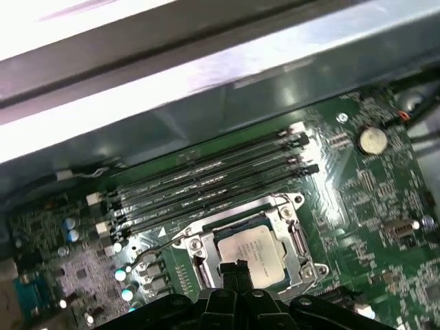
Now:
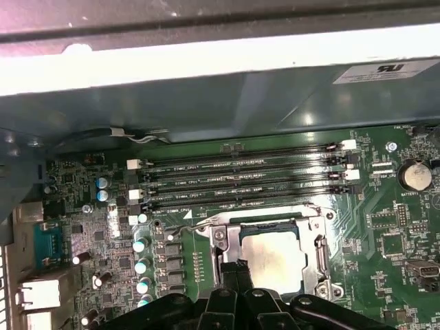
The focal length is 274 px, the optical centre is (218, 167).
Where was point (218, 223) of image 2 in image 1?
[192, 233]
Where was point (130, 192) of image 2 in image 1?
[97, 226]
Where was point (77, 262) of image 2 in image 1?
[64, 305]
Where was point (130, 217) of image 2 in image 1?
[106, 249]
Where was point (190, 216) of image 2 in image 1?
[164, 233]
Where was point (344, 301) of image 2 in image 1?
[331, 277]
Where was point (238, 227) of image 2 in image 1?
[211, 233]
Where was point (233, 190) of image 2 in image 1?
[199, 198]
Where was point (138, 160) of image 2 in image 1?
[97, 193]
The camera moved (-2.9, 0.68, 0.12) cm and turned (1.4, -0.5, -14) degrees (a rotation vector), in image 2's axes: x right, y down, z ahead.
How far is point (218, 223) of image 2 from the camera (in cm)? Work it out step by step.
In image 1: (192, 233)
Lens distortion: small
Without the rotation = (192, 233) rotated by (-1.4, 0.5, 14) degrees = (178, 232)
Parallax in x = 178 - 218 = -40 px
Pixels from centre = 178 - 218 = -40 px
Depth = (focal length · move right - pixels from centre · move ahead) / parallax = (274 · (-2.9) - (-40) · 0.12) / (-40) = (-794.6 - (-4.8)) / (-40) = -789.8 / (-40) = 19.7 cm
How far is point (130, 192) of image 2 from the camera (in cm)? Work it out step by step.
In image 1: (97, 226)
Lens distortion: small
Without the rotation = (97, 226) rotated by (-1.4, 0.5, 14) degrees = (88, 202)
Parallax in x = 88 - 130 = -42 px
Pixels from centre = 88 - 218 = -130 px
Depth = (focal length · move right - pixels from centre · move ahead) / parallax = (274 · (-2.9) - (-130) · 0.12) / (-42) = (-794.6 - (-15.6)) / (-42) = -779 / (-42) = 18.5 cm
